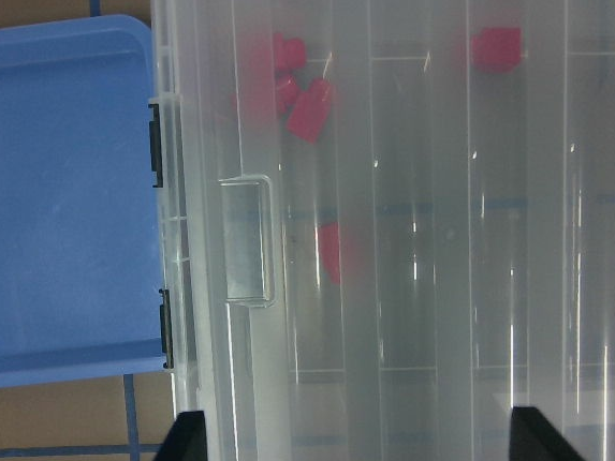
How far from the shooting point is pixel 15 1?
0.470 m

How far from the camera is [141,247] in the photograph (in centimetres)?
48.3

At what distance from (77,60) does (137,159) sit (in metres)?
0.105

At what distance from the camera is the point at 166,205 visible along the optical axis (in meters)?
0.311

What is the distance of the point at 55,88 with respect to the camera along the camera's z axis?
1.557 feet

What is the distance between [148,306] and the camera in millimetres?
487

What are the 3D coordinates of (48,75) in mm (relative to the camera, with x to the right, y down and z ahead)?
(-243, -146, 474)

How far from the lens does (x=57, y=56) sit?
0.466 metres

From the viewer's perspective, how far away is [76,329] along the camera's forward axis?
49.1 centimetres

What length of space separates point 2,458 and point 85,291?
199 millimetres

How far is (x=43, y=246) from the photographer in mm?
486

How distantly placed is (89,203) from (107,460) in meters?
0.261

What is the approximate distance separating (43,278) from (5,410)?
0.144 metres

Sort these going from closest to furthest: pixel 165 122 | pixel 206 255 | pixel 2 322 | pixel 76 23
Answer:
1. pixel 165 122
2. pixel 206 255
3. pixel 76 23
4. pixel 2 322

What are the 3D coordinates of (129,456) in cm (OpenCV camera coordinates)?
(-18.1, 22.9, 50.3)

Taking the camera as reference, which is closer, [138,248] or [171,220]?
[171,220]

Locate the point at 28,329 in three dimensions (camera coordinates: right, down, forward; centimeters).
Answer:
(-27.5, 9.8, 49.3)

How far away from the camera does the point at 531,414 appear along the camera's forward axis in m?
0.134

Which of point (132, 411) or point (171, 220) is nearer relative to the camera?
point (171, 220)

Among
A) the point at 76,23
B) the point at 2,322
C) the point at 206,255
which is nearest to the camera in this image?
the point at 206,255

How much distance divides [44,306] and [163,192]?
0.265 meters

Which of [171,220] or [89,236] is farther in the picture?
[89,236]

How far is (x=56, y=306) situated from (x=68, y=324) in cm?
2.1
